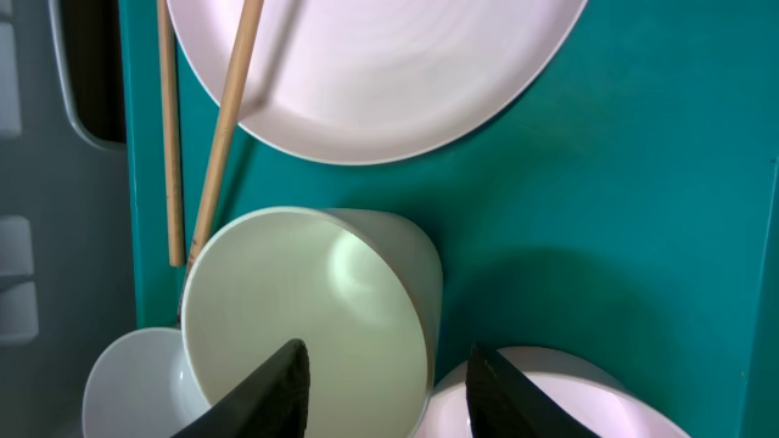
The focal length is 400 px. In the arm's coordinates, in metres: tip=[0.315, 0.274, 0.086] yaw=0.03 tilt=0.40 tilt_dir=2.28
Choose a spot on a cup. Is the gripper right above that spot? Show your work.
Cup: pixel (314, 275)
Spot straight below the gripper: (433, 276)
Gap right in the image ≈ -0.053 m
Gap up in the image ≈ -0.002 m
Image right, in the arm's axes = (cos(yaw), sin(yaw)) = (cos(0.03), sin(0.03)) = (1.000, 0.030)
Image up, in the arm's axes = (-sin(yaw), cos(yaw)) = (-0.030, 1.000)
Move = gap right · image right + gap up · image up = -0.053 · (1.000, 0.030) + (-0.002) · (-0.030, 1.000) = (-0.053, -0.004) m
Target = tip + move = (0.315, 0.274) + (-0.053, -0.004) = (0.262, 0.270) m
Length of the move = √((-0.053)² + (-0.004)²) = 0.053 m
Lined up (within 0.02 m)? 0.053 ≥ 0.02, so no
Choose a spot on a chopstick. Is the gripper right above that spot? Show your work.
Chopstick: pixel (179, 226)
Spot straight below the gripper: (433, 276)
Gap right in the image ≈ -0.143 m
Gap up in the image ≈ 0.013 m
Image right, in the arm's axes = (cos(yaw), sin(yaw)) = (cos(0.03), sin(0.03)) = (1.000, 0.030)
Image up, in the arm's axes = (-sin(yaw), cos(yaw)) = (-0.030, 1.000)
Move = gap right · image right + gap up · image up = -0.143 · (1.000, 0.030) + 0.013 · (-0.030, 1.000) = (-0.143, 0.009) m
Target = tip + move = (0.315, 0.274) + (-0.143, 0.009) = (0.172, 0.283) m
Length of the move = √((-0.143)² + 0.009²) = 0.143 m
Lined up (within 0.02 m)? 0.143 ≥ 0.02, so no
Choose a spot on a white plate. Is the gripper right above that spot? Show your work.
White plate: pixel (382, 74)
Spot straight below the gripper: (433, 276)
Gap right in the image ≈ -0.025 m
Gap up in the image ≈ 0.087 m
Image right, in the arm's axes = (cos(yaw), sin(yaw)) = (cos(0.03), sin(0.03)) = (1.000, 0.030)
Image up, in the arm's axes = (-sin(yaw), cos(yaw)) = (-0.030, 1.000)
Move = gap right · image right + gap up · image up = -0.025 · (1.000, 0.030) + 0.087 · (-0.030, 1.000) = (-0.028, 0.086) m
Target = tip + move = (0.315, 0.274) + (-0.028, 0.086) = (0.287, 0.360) m
Length of the move = √((-0.028)² + 0.086²) = 0.090 m
Lined up (within 0.02 m)? 0.090 ≥ 0.02, so no
